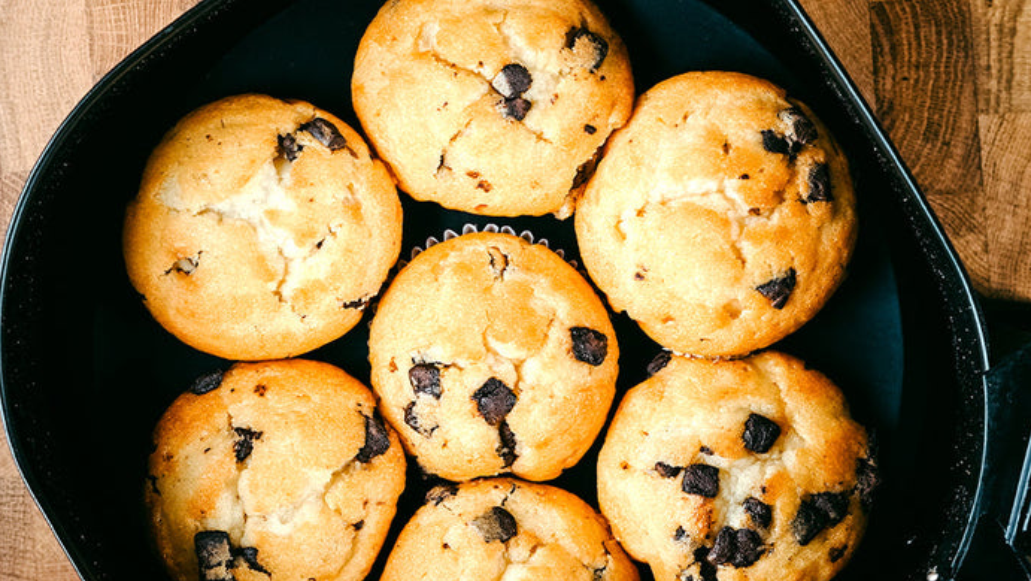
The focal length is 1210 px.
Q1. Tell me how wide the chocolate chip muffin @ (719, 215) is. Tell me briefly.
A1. Something like 3 in.

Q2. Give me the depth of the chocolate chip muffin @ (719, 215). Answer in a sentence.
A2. Its depth is about 12 in.

